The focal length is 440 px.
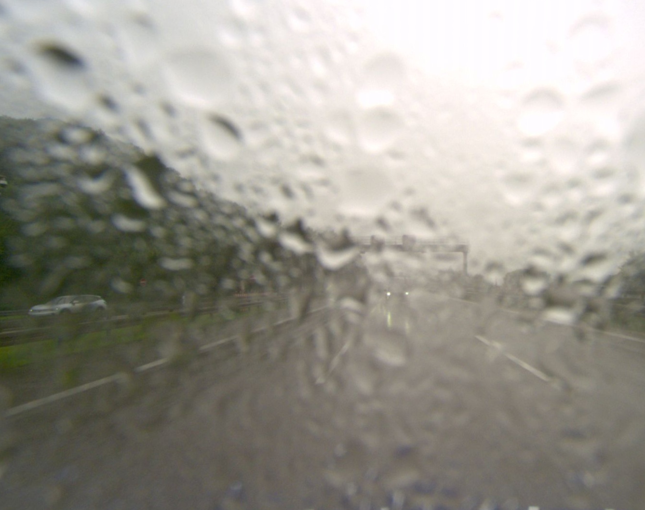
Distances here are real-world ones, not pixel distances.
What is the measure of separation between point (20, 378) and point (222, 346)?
181 inches

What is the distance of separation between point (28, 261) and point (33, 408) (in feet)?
259

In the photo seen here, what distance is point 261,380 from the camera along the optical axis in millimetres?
8023

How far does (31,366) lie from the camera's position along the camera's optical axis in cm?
1073

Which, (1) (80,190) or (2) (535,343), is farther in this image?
(1) (80,190)

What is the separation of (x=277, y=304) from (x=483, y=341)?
2552 cm

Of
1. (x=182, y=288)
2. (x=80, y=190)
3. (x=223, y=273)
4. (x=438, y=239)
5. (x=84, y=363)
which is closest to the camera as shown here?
(x=84, y=363)

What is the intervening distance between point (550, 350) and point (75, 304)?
27.6 metres

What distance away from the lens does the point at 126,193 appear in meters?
85.2

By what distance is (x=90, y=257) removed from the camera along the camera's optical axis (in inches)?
3248

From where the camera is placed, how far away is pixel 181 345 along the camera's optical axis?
44.9 ft

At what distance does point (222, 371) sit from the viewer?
9204mm

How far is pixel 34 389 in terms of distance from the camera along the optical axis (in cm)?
848

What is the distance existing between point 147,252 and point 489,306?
42.4 metres

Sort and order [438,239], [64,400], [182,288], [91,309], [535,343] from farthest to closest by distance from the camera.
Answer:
[182,288]
[438,239]
[91,309]
[535,343]
[64,400]

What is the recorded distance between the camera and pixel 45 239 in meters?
74.1

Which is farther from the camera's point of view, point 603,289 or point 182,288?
point 182,288

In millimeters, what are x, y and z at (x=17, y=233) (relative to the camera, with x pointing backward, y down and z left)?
(-73225, -2762, 44052)

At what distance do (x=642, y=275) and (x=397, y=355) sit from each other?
222 ft

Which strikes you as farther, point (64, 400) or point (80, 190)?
point (80, 190)

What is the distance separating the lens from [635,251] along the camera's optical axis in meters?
60.3

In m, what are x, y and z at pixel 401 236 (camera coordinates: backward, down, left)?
(-52.25, -2.09, -9.90)

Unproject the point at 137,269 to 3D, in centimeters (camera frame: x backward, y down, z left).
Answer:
(-5634, 193, 2138)
